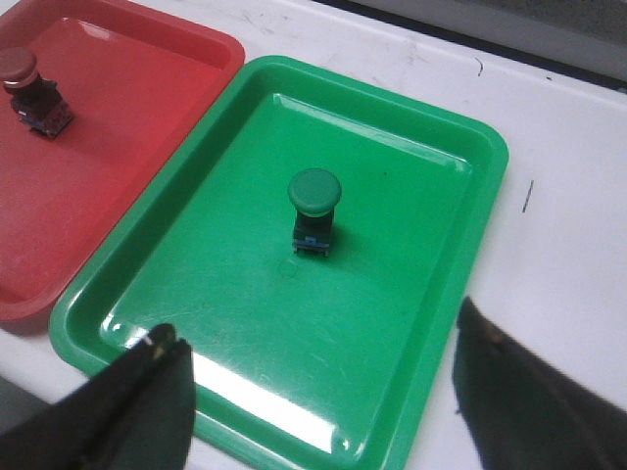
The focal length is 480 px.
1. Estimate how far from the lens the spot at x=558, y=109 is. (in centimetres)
48.6 centimetres
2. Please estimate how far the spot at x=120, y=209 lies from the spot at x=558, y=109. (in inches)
16.7 inches
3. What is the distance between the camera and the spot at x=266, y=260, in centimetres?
39.4 centimetres
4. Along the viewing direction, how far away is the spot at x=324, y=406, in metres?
0.337 metres
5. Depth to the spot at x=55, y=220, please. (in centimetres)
40.7 centimetres
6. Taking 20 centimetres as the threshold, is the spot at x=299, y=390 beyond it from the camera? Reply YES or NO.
YES
